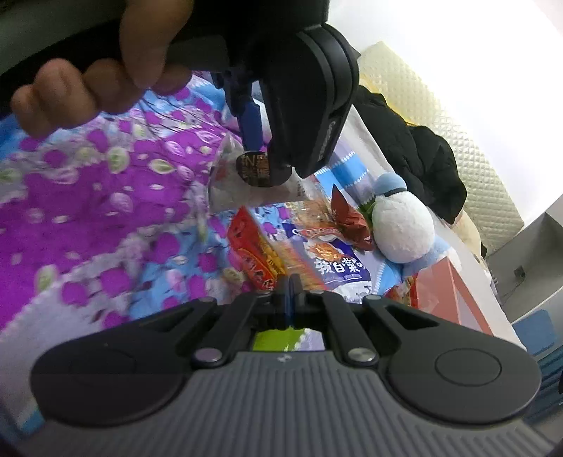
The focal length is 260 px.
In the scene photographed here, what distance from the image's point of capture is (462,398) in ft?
0.113

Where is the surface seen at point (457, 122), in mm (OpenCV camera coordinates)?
(1240, -691, 1500)

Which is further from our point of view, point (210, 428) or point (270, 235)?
point (270, 235)

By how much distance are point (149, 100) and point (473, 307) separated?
21.24 inches

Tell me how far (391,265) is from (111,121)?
48.3 cm

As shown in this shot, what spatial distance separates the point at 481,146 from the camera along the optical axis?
1.513 metres

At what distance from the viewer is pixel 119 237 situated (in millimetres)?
161

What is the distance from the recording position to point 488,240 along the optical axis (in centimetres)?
159.5

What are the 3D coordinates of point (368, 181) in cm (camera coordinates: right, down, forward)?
(17.1, -7.6, 52.5)

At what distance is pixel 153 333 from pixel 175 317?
0.016 meters

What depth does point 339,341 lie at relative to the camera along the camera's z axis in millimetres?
63

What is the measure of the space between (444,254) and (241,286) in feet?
1.302

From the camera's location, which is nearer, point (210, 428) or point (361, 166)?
point (210, 428)

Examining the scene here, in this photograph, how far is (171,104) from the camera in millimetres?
295

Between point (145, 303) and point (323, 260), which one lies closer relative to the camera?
point (145, 303)

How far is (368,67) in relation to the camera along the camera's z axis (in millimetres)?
1637

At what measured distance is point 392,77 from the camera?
1.587 m
